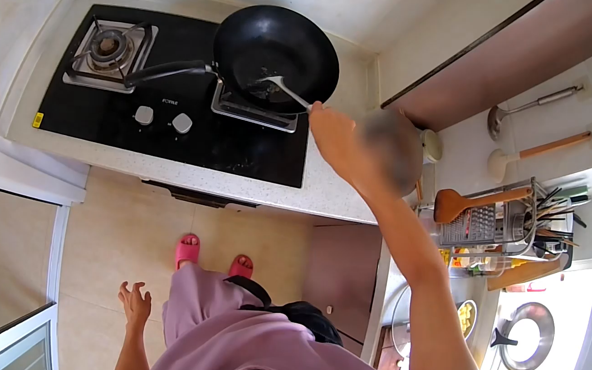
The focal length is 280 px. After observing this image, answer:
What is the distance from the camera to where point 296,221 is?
1470 millimetres

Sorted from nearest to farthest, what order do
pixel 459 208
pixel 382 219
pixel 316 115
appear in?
pixel 382 219
pixel 316 115
pixel 459 208

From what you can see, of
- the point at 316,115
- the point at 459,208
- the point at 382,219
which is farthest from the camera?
the point at 459,208

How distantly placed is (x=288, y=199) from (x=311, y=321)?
12.55 inches

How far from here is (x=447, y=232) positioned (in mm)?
692

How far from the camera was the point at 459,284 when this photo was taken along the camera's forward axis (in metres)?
0.93

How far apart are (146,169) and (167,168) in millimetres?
52

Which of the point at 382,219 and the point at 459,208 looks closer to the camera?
the point at 382,219

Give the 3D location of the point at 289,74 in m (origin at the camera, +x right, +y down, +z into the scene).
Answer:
(-0.011, -0.279, 0.669)

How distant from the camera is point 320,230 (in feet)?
4.71

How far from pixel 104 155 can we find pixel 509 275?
4.339 ft

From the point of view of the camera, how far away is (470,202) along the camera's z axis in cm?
63.9

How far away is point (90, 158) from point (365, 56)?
89.0cm

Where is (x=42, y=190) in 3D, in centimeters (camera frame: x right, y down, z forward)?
(-128.8, 5.6, 99.4)

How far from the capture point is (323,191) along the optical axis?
759 millimetres

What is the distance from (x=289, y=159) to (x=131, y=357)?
1.943 feet

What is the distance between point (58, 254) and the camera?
1039 mm

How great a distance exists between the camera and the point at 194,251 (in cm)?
130.1

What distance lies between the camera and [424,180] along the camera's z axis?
92.3 cm

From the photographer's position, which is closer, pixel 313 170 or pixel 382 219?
pixel 382 219

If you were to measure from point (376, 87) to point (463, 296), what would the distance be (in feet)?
2.94

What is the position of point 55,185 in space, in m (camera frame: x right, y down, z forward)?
(-1.208, 0.027, 1.024)
